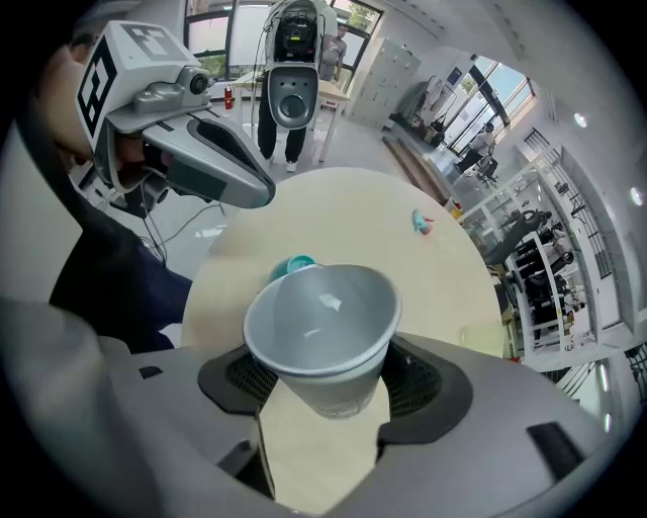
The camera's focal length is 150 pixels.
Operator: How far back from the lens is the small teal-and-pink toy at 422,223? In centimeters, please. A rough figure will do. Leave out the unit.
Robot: 39
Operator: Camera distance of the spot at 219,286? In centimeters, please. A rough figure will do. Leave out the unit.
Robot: 20
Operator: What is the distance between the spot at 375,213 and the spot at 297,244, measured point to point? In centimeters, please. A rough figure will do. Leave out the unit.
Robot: 22
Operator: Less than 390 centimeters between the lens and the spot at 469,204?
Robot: Yes.
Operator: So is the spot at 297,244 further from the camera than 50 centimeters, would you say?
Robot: No.
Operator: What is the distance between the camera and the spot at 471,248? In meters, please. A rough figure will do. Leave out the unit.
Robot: 0.50
